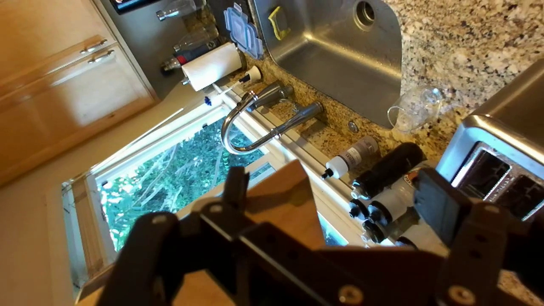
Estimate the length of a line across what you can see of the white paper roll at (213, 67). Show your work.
Real size ≈ 13.7 cm
Opposite edges: (206, 53), (219, 78)
Size in the image = √((219 − 206)² + (78 − 53)²) = 28 px
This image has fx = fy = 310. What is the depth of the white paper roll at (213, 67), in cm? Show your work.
Distance from the camera = focal length × real size ÷ size in the image = 310 × 13.7 ÷ 28 = 151.7 cm
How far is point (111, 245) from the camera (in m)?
1.215
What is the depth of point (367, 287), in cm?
7.2
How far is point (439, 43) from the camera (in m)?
0.633
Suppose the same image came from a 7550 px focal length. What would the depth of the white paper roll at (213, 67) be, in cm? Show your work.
Distance from the camera = focal length × real size ÷ size in the image = 7550 × 13.7 ÷ 28 = 3694.1 cm
